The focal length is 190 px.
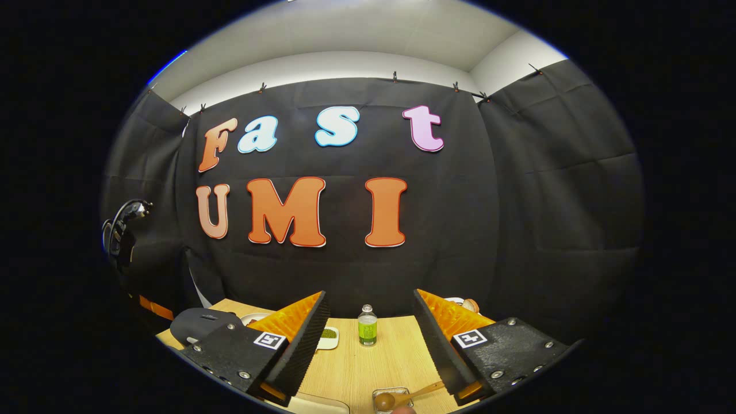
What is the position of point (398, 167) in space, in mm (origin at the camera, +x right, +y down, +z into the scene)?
(122, -209, 754)

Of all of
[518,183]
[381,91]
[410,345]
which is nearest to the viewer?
[410,345]

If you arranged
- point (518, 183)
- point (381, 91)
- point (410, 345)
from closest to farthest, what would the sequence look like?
1. point (410, 345)
2. point (518, 183)
3. point (381, 91)

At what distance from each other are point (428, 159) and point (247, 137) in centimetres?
86.9

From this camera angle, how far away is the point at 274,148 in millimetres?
705

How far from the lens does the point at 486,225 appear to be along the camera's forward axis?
0.769m

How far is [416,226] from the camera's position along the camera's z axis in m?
0.749

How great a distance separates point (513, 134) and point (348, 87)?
92.5cm

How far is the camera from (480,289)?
74.1 centimetres

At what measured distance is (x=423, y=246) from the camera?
750 mm

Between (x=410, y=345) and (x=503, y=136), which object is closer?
(x=410, y=345)

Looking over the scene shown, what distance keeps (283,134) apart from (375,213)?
1.911 feet

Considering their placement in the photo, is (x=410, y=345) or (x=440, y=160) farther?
(x=440, y=160)

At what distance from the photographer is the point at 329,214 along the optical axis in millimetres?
724

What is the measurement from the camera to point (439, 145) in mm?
776

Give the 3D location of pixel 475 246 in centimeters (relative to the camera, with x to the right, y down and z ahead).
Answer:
(50.4, 18.8, 75.8)

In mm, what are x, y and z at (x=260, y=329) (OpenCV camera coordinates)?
(-62, 77, 71)

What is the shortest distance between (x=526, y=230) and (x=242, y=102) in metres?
1.624

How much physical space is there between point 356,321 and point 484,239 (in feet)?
2.376

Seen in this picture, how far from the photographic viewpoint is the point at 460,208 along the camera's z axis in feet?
2.516

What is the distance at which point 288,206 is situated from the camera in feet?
2.328

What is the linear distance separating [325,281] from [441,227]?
563mm
